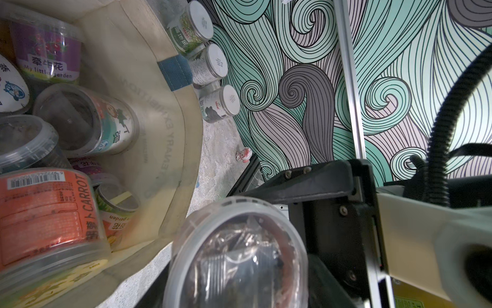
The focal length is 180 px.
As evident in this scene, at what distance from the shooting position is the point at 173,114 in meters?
0.277

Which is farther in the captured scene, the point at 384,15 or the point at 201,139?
the point at 384,15

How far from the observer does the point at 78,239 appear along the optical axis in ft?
0.472

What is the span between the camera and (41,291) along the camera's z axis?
0.125 meters

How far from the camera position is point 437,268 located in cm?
9.2

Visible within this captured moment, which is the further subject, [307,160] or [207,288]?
[307,160]

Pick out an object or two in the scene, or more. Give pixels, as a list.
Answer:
- clear-lidded seed jar [238,259]

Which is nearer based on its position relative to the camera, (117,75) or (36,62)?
(36,62)

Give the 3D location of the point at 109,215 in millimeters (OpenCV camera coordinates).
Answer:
(-171, 72, 217)

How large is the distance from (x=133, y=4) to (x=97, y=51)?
9.6cm

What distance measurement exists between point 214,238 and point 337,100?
0.657 m

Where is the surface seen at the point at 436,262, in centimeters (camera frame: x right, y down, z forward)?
(9.6, 5.1, 9.1)

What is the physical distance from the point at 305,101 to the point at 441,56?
1.125 feet

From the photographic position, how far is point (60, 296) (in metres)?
0.123

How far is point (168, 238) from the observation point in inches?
7.65

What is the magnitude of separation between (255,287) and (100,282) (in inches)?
5.30

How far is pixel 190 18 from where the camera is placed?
44.1cm

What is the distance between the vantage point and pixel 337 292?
0.068m
